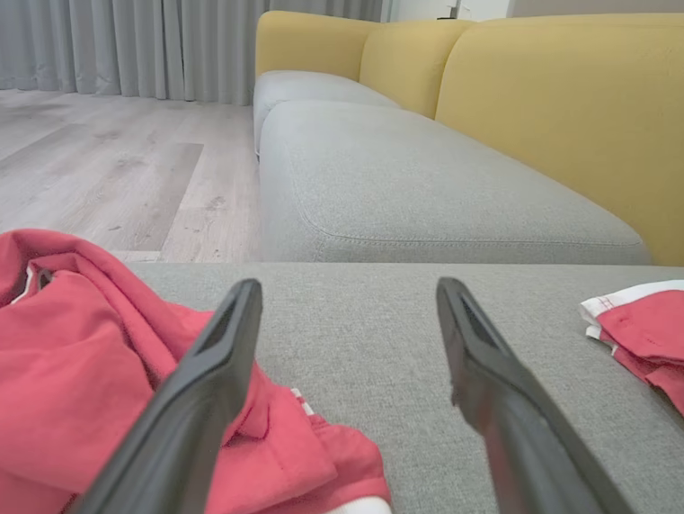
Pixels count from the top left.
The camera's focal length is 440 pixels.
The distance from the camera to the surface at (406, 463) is one hundred ninety-five millimetres.
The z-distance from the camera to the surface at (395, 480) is one hundred eighty-seven millimetres.
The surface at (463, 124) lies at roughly one thousand three hundred sixty-six millimetres from the camera.
